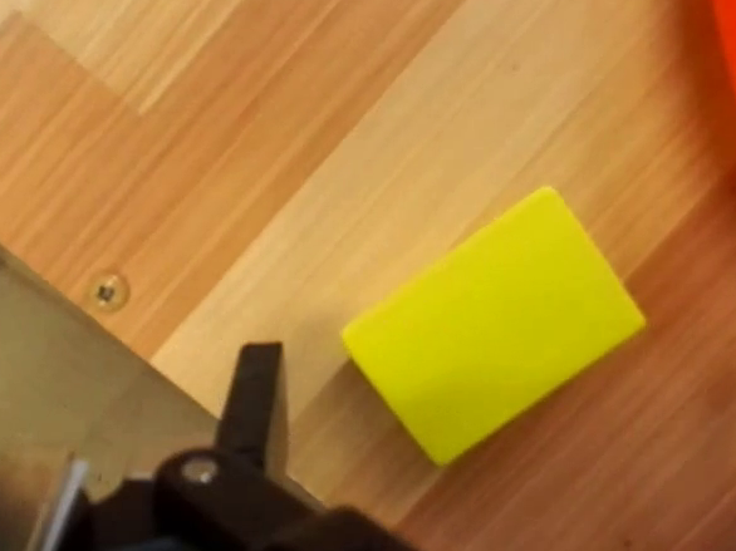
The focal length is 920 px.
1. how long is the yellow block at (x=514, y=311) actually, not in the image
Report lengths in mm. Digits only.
43
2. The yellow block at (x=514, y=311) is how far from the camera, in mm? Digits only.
154
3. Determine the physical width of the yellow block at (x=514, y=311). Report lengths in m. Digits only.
0.029
